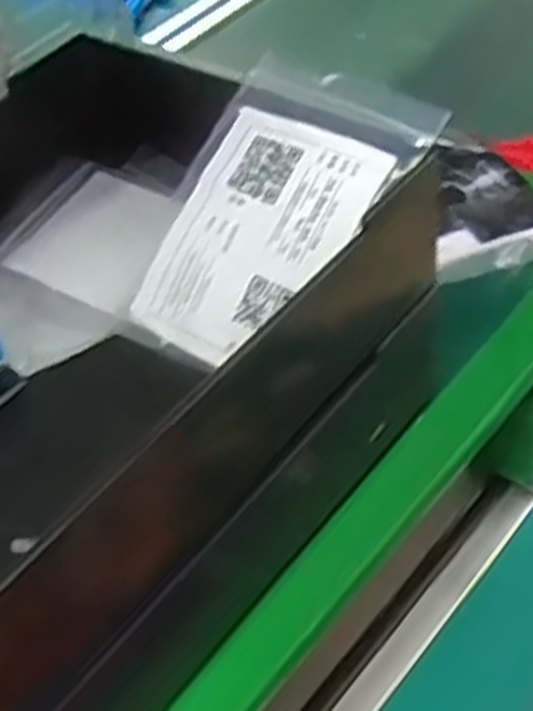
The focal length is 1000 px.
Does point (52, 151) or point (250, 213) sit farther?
point (52, 151)

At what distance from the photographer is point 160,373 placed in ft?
1.040

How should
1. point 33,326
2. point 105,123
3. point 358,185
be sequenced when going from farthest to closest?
point 105,123 > point 33,326 > point 358,185

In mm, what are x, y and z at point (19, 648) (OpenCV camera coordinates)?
(-95, 112, 388)

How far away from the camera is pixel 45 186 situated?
0.378 m

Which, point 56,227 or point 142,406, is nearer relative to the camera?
point 142,406

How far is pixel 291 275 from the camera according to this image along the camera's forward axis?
11.94 inches

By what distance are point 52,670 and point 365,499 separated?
0.137 meters

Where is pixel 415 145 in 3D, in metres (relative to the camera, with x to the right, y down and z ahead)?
(0.045, -0.064, 0.304)

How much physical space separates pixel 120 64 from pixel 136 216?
2.47 inches

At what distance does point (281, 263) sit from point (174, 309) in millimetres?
38

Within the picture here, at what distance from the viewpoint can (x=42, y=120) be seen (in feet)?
1.277

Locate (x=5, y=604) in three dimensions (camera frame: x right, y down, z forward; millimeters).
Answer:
(-101, 96, 390)

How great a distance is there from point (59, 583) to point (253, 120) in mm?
194

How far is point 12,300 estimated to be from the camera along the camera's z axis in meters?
0.342

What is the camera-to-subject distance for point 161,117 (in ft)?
1.286

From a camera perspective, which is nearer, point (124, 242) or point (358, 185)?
point (358, 185)

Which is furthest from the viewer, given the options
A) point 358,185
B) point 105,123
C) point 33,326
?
point 105,123

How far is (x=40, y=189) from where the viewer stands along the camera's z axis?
377mm

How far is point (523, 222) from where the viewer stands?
435 mm

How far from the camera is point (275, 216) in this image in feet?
1.016

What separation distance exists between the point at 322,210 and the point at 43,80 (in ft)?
0.466

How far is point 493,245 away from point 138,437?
18.8cm
